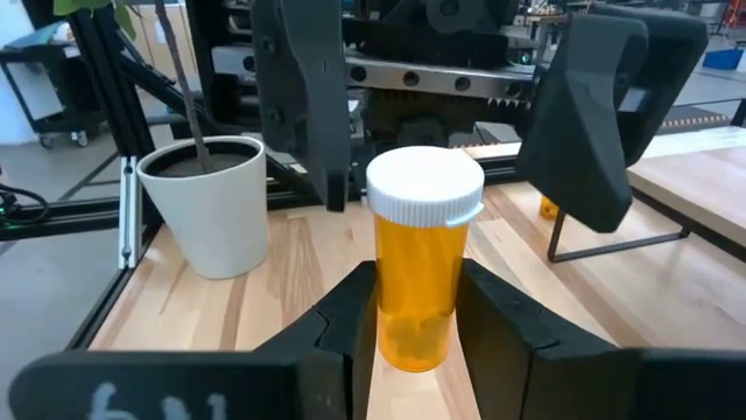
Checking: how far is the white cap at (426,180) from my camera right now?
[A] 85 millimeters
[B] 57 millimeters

[A]

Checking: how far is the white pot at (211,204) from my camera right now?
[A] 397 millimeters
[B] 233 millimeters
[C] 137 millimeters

[A]

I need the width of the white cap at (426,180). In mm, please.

26 millimeters.

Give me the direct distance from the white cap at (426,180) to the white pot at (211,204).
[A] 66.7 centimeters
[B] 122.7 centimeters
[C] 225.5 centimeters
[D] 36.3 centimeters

[D]

